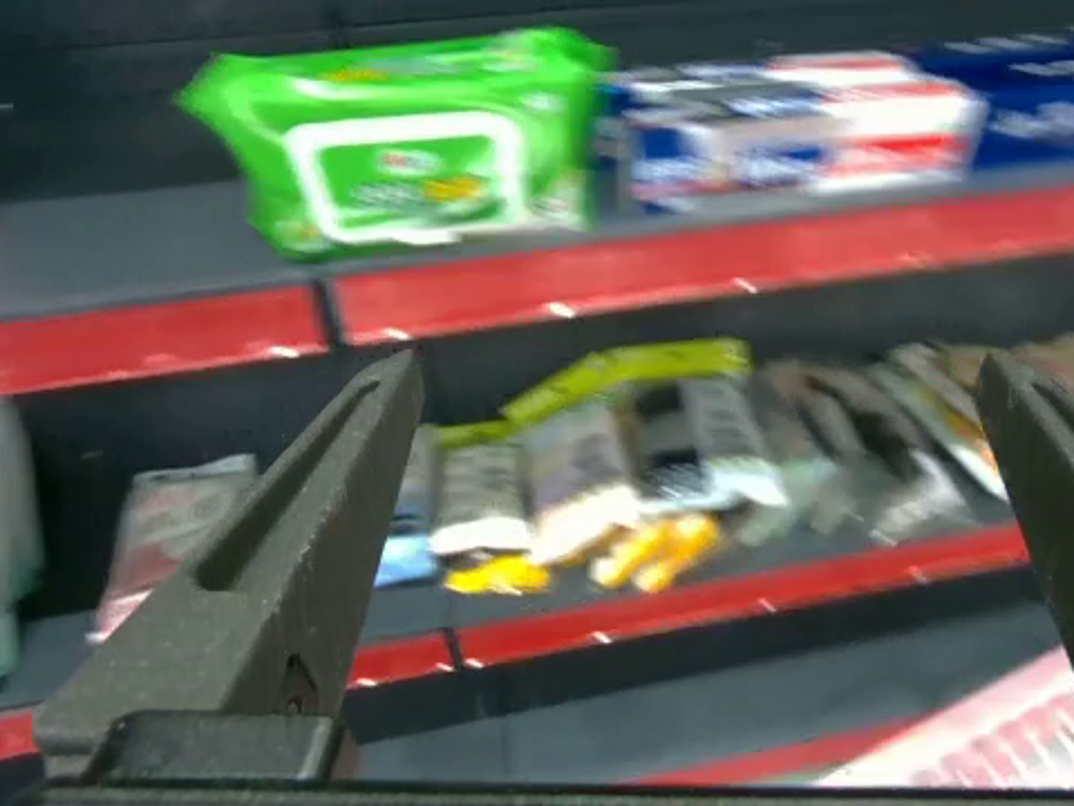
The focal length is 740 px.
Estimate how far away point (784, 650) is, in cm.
105.7
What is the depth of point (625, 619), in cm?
72.8
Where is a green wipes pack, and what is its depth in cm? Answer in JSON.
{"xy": [408, 144], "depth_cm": 38.9}
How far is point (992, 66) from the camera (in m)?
0.504
